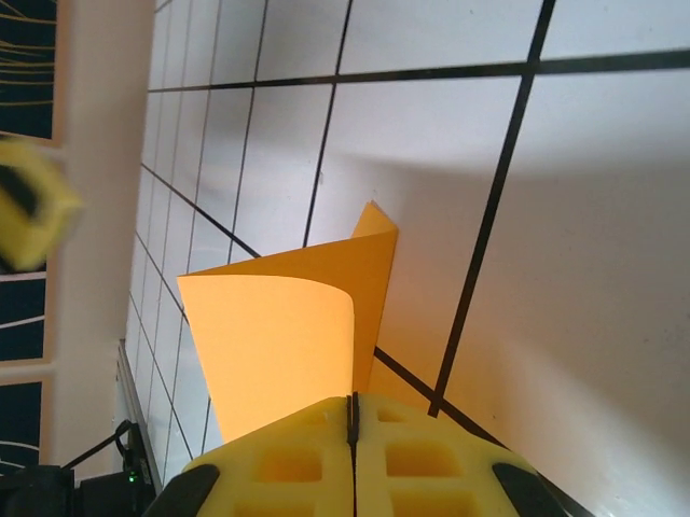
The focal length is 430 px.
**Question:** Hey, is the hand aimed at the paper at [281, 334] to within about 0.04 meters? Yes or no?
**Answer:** yes

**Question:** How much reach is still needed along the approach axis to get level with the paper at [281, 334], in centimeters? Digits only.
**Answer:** 3.8

